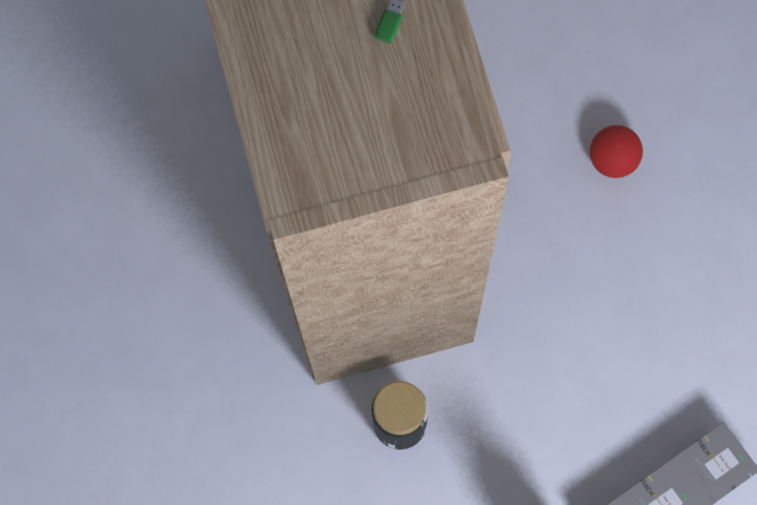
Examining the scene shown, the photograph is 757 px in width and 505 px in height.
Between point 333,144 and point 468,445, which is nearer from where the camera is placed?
point 333,144

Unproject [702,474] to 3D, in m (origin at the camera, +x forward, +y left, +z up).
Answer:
(1.790, -0.377, -0.258)

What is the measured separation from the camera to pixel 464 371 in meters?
1.897

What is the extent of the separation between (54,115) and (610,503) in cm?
85.9

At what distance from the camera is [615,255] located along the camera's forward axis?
76.09 inches

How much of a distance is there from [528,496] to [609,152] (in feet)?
1.421

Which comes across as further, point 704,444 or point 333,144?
point 704,444

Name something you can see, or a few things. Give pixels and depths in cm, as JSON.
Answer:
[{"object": "ball", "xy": [616, 151], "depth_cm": 190.0}, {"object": "USB stick", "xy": [389, 21], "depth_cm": 129.8}]

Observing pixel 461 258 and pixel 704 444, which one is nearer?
pixel 461 258

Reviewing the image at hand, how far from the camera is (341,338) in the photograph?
1.679 meters

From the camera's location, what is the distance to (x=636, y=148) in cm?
190.8

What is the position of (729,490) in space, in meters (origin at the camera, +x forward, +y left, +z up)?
(1.785, -0.407, -0.276)

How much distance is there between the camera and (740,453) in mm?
1796

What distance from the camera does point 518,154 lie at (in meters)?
1.970

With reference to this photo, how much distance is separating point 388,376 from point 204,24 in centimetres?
52.9

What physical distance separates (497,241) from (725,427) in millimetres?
364

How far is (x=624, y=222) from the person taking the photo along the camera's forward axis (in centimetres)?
194.4

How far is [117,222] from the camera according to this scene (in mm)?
1954
